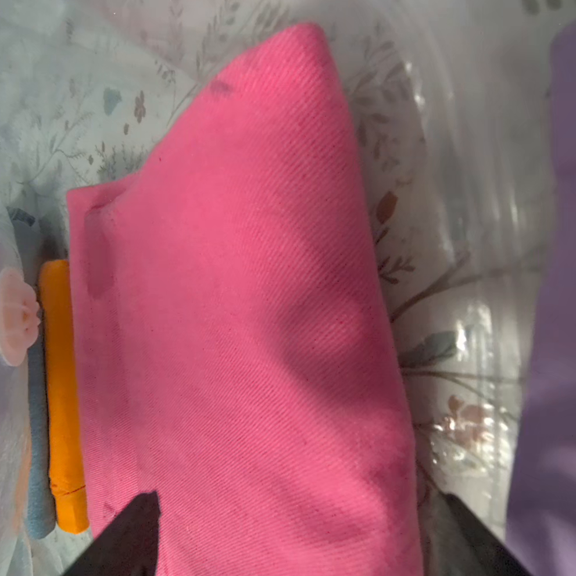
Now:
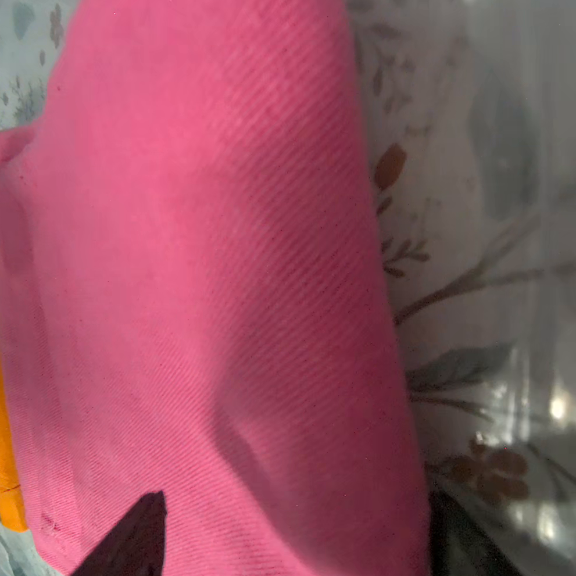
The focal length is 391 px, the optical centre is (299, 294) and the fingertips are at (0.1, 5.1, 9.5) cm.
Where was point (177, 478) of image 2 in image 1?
[227, 450]
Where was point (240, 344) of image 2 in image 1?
[283, 331]
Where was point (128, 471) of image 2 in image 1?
[186, 452]
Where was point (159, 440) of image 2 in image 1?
[214, 420]
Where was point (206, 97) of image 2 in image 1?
[267, 168]
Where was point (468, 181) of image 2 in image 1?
[436, 215]
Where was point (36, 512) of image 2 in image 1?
[98, 503]
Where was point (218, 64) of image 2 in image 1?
[275, 150]
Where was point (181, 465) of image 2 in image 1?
[231, 438]
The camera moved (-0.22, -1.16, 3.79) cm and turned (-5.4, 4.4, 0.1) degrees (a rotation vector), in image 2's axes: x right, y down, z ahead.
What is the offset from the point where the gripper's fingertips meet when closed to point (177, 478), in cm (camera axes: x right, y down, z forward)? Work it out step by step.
Same point in image 1: (227, 450)
Lens distortion: small
With the camera's turn undone = (227, 450) rotated by (5.4, -4.4, -0.1) degrees = (199, 411)
Shift in y = 411 − 478 = -67 px
Pixels from centre = 411 − 294 = 117 px
Depth = (focal length × move down − pixels from centre × move ahead) ÷ shift = (391 × (-1.16) − 117 × 3.79) ÷ (-67) = (-453.56 − 443.43) ÷ (-67) = -896.99 ÷ (-67) = 13.4 cm
Right of the camera ≈ -4.2 cm
Down from the camera ≈ 5.9 cm
From the fingertips = (right, down, depth) − fingertips = (-4.2, 5.9, 13.4) − (0.1, 5.1, 9.5) = (-4.3, 0.8, 3.9) cm
If I closed now, would that point be between the fingertips? no
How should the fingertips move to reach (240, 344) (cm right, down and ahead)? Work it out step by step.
Same point in image 1: (283, 331)
Lens distortion: small
With the camera's turn undone = (283, 331) rotated by (5.4, -4.4, -0.1) degrees = (253, 294)
Shift in y = 294 − 344 = -50 px
Pixels from centre = 294 − 294 = 0 px
Depth = (focal length × move down − pixels from centre × move ahead) ÷ shift = (391 × (-1.16) − 0 × 3.79) ÷ (-50) = (-453.56 − 0) ÷ (-50) = -453.56 ÷ (-50) = 9.1 cm
Right of the camera = (x − centre x) × depth ÷ focal length = (240 − 299) × 9.1 ÷ 391 = -1.4 cm
Down from the camera = (y − centre y) × depth ÷ focal length = (344 − 294) × 9.1 ÷ 391 = 1.2 cm
From the fingertips = (right, down, depth) − fingertips = (-1.4, 1.2, 9.1) − (0.1, 5.1, 9.5) = (-1.5, -3.9, -0.4) cm
If I closed now, would that point be between the fingertips? no
